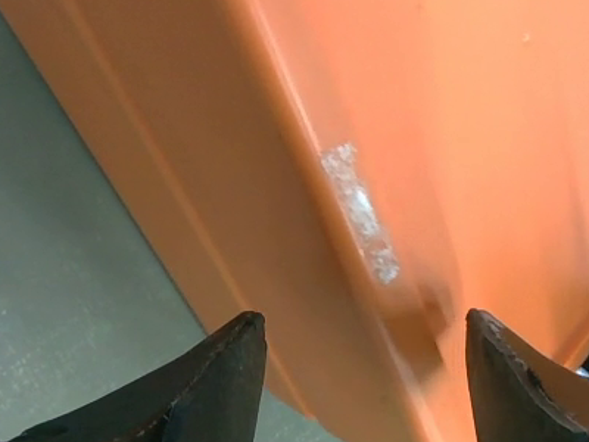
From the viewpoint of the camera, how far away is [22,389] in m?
0.234

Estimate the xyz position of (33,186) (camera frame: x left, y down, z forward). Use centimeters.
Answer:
(9.6, -1.2, 22.5)

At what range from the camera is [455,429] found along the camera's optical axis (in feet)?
0.517

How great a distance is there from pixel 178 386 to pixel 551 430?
5.8 cm

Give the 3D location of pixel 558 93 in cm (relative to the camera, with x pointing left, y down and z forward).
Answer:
(-8.0, -3.9, 16.8)

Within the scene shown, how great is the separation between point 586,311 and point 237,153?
14.7cm

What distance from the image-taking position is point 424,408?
14.8 centimetres

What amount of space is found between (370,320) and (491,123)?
2.47 inches

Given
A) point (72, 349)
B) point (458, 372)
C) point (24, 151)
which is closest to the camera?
point (458, 372)

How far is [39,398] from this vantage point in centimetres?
23.8

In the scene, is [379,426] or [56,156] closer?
[379,426]

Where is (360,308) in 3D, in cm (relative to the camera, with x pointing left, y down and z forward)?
(-1.5, 2.1, 13.3)

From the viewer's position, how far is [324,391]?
0.610ft

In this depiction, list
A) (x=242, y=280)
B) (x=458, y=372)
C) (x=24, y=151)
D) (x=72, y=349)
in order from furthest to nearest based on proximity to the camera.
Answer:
(x=72, y=349) → (x=24, y=151) → (x=242, y=280) → (x=458, y=372)

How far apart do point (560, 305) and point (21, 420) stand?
0.691 feet

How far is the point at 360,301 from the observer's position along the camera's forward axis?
13.2cm

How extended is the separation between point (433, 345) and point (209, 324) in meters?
0.129

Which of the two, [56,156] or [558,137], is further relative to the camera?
[56,156]

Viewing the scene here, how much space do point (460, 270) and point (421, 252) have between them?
1.8 cm

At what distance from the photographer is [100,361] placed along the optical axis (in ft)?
0.820

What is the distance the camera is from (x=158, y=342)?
264 mm

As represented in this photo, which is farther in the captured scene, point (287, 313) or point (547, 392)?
point (287, 313)

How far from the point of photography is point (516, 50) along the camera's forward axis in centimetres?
15.3
